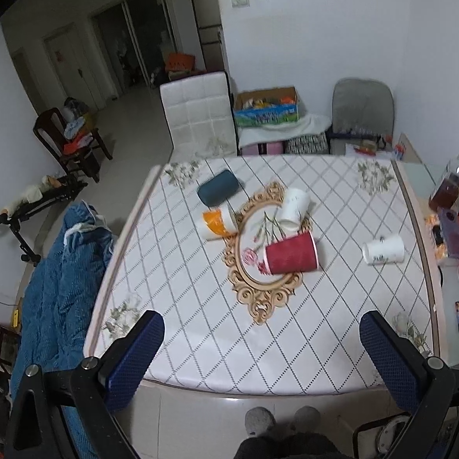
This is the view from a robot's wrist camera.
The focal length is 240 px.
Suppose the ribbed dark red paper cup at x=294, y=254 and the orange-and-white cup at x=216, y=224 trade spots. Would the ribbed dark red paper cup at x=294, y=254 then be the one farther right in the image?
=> No
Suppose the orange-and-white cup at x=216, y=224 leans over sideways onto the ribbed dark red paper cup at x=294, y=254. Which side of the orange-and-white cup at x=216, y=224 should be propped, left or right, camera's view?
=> Right
